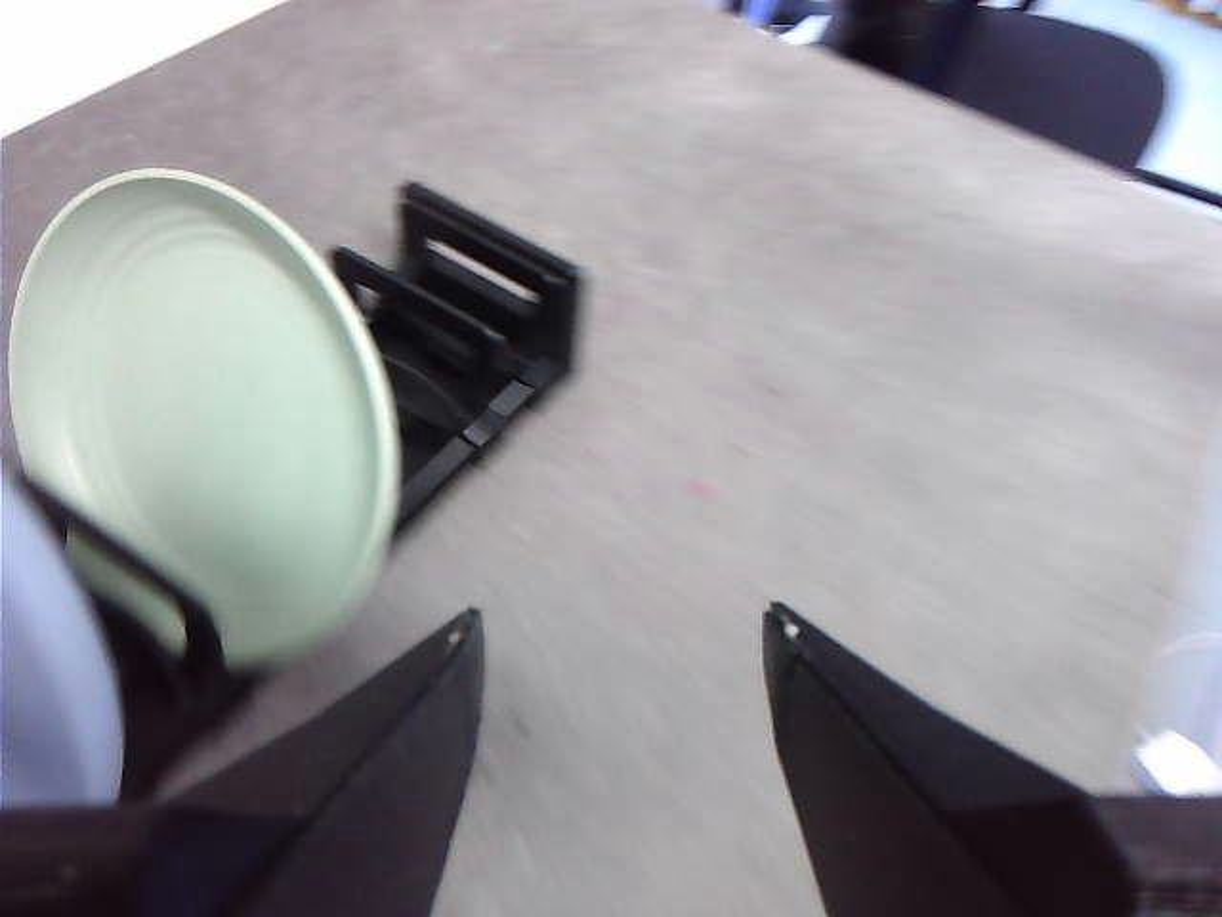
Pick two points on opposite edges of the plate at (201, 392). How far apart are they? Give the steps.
Real size: about 18.8 cm
Edge pixels: (40, 239), (380, 560)
Apparent size = sqrt((380 - 40)^2 + (560 - 239)^2) = 468 px
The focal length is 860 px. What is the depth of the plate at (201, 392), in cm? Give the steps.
Depth = focal length * real size / apparent size = 860 * 18.8 / 468 = 34.5 cm
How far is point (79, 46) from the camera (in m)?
0.601
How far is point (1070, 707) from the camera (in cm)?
42.1
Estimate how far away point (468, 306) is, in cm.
49.3
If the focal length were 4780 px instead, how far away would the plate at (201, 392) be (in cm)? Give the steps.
Depth = focal length * real size / apparent size = 4780 * 18.8 / 468 = 192.0 cm
